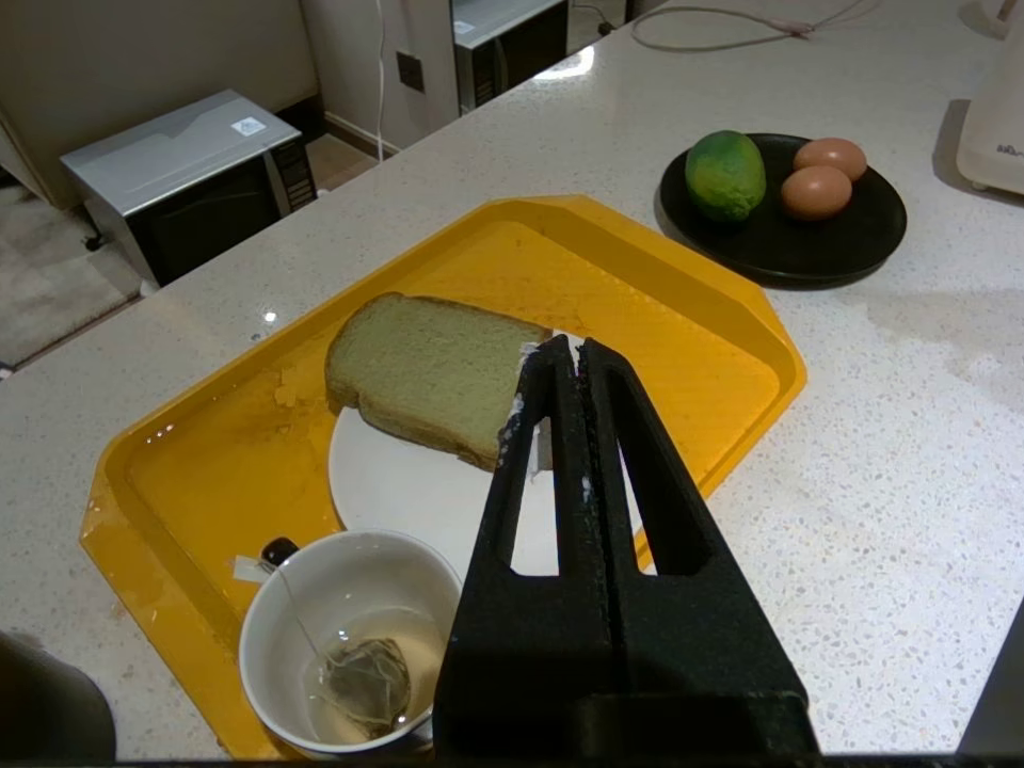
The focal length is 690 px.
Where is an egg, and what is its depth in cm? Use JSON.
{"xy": [834, 153], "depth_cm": 58.2}
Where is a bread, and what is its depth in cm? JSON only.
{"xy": [421, 361], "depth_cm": 45.4}
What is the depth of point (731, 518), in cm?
41.6
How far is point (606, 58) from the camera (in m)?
0.789
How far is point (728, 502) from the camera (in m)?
0.424
